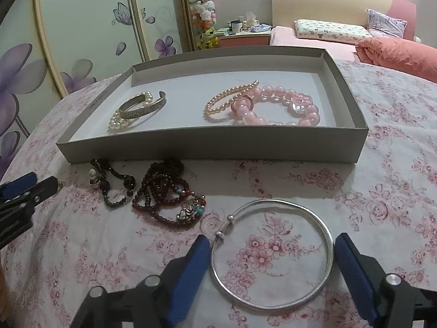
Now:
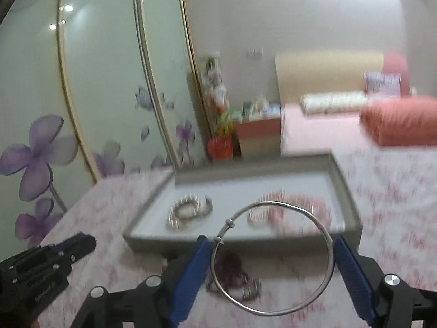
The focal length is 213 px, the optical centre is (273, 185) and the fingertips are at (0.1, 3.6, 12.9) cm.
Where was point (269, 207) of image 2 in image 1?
[235, 96]
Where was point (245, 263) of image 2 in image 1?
[189, 168]
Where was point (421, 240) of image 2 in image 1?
[436, 174]
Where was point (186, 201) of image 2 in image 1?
[136, 97]
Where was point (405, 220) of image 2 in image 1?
[415, 143]
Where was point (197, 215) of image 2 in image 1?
[146, 110]
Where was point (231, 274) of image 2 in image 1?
[167, 185]
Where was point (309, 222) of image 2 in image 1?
[289, 118]
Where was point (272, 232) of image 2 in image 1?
[233, 124]
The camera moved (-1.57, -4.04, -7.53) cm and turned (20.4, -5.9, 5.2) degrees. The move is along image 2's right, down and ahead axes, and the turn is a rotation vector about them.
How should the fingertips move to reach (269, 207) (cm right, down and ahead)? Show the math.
Same point in image 1: (235, 96)
Lens distortion: too large to triangulate
Estimated depth ≈ 29.7 cm
Right of the camera = (x - centre x) * depth / focal length = (269 - 273) * 29.7 / 213 = -0.6 cm
Down from the camera = (y - centre y) * depth / focal length = (207 - 185) * 29.7 / 213 = 3.1 cm
From the fingertips = (right, down, depth) - fingertips = (-0.6, 3.1, 29.7) - (0.1, 3.6, 12.9) = (-0.7, -0.5, 16.8) cm
Would the fingertips close on that exact spot? no
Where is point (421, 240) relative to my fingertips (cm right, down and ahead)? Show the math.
Same point in image 1: (436, 174)
Lens distortion: large, but it mostly cancels out here
Without the rotation = (436, 174) rotated by (-20.4, 5.9, -5.2) degrees = (482, 236)
Parallax in x = 482 - 421 = 61 px
Pixels from centre = 482 - 273 = 209 px
Depth = (focal length * move right - pixels from centre * move ahead) / parallax = (213 * (-1.57) - 209 * (-7.53)) / 61 = (-334.41 - (-1573.77)) / 61 = 1239.36 / 61 = 20.3 cm
Right of the camera ≈ 17.8 cm
Down from the camera ≈ 6.6 cm
From the fingertips = (right, down, depth) - fingertips = (17.8, 6.6, 20.3) - (0.1, 3.6, 12.9) = (17.7, 3.0, 7.4) cm
Would the fingertips close on that exact spot? no
